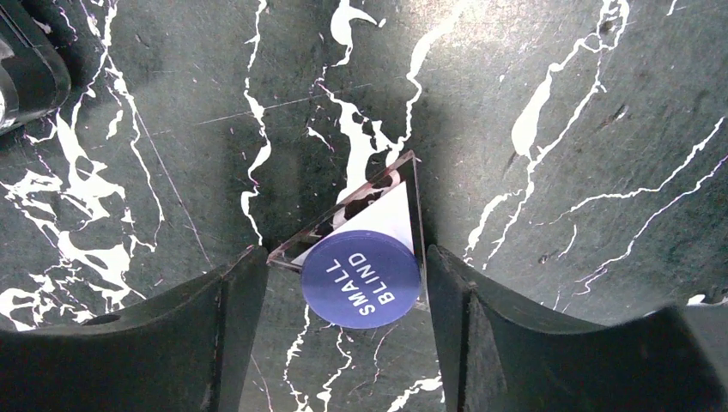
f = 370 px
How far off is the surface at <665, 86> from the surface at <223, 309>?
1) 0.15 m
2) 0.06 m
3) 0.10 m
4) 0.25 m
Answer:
1) 0.15 m
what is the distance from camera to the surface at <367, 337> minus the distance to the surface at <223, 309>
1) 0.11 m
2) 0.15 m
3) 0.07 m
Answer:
3) 0.07 m
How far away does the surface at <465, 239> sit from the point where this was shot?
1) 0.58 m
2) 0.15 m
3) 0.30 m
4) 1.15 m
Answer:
2) 0.15 m
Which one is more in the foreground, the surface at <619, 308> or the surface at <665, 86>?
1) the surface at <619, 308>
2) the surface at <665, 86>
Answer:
2) the surface at <665, 86>
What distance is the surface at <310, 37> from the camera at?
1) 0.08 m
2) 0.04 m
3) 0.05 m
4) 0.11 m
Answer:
4) 0.11 m
